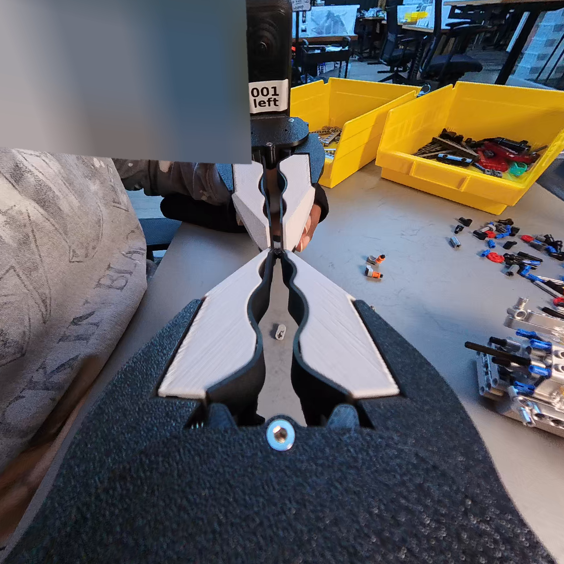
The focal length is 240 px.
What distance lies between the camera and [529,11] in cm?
208.4

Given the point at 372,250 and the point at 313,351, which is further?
the point at 372,250

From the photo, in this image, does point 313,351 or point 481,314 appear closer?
point 313,351

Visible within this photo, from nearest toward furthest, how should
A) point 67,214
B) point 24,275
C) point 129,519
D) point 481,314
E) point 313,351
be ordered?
point 129,519
point 313,351
point 24,275
point 67,214
point 481,314

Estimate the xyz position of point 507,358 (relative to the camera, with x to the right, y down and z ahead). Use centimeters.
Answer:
(15.0, 5.0, 16.4)

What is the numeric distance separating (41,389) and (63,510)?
0.189 metres

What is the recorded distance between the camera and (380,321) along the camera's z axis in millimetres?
87

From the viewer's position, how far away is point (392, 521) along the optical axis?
0.042 meters

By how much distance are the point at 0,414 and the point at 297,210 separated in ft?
0.779

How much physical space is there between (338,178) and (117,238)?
0.341 metres

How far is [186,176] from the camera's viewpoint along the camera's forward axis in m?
0.337

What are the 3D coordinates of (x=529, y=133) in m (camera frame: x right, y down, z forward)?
(0.469, -0.282, 0.461)

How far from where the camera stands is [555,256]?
289 mm

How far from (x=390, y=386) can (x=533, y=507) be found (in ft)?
0.601

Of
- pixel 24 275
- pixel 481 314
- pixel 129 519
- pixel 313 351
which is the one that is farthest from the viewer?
pixel 481 314

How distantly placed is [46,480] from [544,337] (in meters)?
0.337

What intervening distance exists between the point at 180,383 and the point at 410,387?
0.203 ft

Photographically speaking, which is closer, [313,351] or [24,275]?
[313,351]

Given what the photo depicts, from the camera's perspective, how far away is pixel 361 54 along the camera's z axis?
4.854 meters

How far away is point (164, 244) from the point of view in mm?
466

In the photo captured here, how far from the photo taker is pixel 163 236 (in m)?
0.479

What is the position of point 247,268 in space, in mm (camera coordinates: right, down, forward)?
(-17, -7, 118)

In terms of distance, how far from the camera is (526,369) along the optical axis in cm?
16.3
